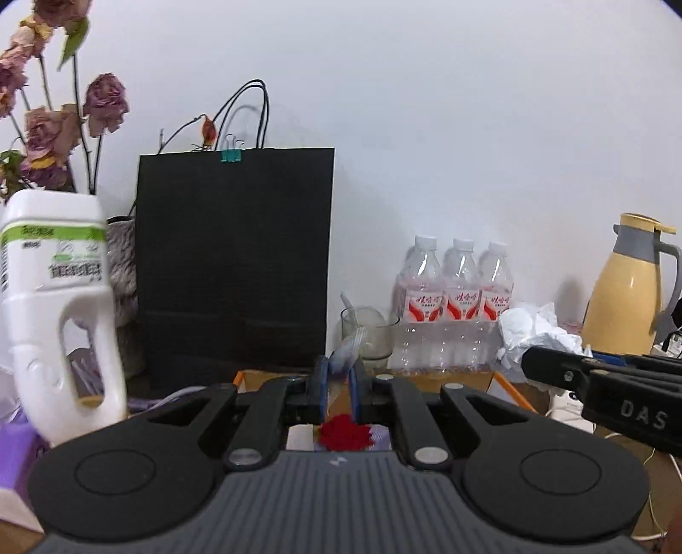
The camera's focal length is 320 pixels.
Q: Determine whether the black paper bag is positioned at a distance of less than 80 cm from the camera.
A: yes
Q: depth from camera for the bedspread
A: not found
